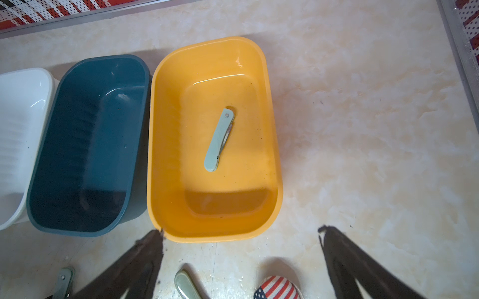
What direction, left or right, puts the gripper in line with the yellow storage box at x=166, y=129? Tell me briefly.
=> Looks like left.
depth from camera for the yellow storage box
I need it in cm. Tell me briefly.
=> Estimated at 25.6 cm.
